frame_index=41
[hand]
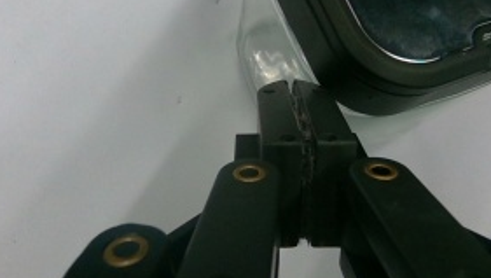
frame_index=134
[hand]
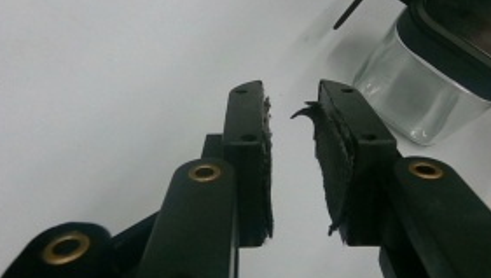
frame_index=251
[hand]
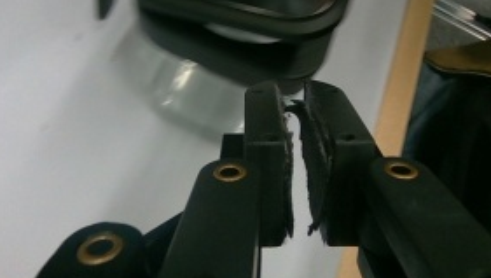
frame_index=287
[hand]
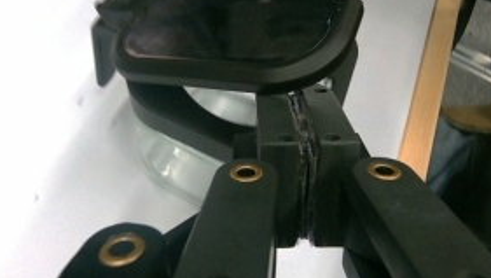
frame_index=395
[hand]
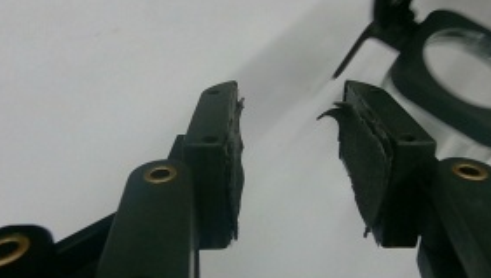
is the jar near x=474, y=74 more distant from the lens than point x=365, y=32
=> yep
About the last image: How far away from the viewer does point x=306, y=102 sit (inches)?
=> Roughly 10.9 inches from the viewpoint.
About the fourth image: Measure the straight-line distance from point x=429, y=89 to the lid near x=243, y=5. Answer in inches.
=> Estimated: 7.2 inches.
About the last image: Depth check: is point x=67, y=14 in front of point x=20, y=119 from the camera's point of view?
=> nope
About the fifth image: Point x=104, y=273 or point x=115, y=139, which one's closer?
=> Point x=104, y=273 is in front.
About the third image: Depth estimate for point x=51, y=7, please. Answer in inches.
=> Approximately 8.3 inches.
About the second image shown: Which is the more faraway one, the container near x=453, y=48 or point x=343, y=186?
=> The container near x=453, y=48 is further away.
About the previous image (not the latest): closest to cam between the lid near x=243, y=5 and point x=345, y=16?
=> The nearer one is point x=345, y=16.
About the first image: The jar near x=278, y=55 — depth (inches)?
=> It's roughly 5.6 inches from the lens.
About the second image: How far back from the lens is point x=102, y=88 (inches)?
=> Its depth is about 9.3 inches.
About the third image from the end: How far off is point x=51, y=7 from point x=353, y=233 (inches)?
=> 8.1 inches or so.
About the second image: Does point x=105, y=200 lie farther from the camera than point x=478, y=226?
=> yep
